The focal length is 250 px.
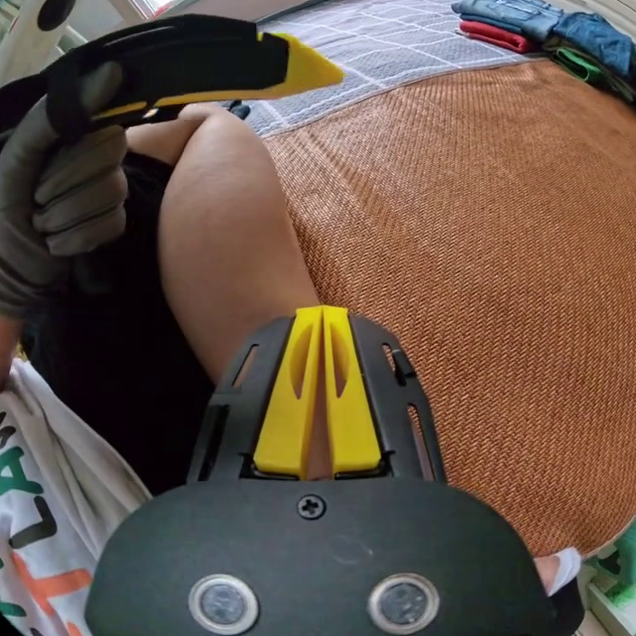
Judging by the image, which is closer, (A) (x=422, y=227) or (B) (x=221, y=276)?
(B) (x=221, y=276)

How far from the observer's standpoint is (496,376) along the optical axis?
165 millimetres

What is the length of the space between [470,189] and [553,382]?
0.690 ft

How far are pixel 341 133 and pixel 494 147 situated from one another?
21.5cm

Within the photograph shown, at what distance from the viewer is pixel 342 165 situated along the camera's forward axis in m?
0.281

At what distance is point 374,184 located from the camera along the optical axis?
0.848 ft

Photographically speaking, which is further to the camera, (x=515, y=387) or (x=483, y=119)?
(x=483, y=119)

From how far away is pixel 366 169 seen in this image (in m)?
0.269

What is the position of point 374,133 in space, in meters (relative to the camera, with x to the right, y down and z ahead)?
(0.076, -0.255, 0.288)

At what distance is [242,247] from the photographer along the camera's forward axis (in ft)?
0.513

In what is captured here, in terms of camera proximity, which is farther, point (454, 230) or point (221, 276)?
point (454, 230)

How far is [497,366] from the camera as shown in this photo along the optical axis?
0.167 metres

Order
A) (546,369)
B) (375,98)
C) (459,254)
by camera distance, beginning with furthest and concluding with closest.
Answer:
(375,98) > (459,254) > (546,369)

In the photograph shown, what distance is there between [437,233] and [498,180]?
117mm

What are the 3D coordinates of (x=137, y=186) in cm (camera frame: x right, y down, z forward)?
(-14.0, -9.9, 15.1)

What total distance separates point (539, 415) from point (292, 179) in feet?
1.174

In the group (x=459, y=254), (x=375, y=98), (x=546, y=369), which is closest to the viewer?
(x=546, y=369)

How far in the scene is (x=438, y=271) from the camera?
0.208 metres

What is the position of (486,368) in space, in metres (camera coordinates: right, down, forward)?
(0.132, 0.041, 0.170)

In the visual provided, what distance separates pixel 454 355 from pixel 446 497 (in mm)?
159

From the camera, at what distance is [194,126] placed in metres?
0.175

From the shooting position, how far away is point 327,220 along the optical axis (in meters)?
0.258

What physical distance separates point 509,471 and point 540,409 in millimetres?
55
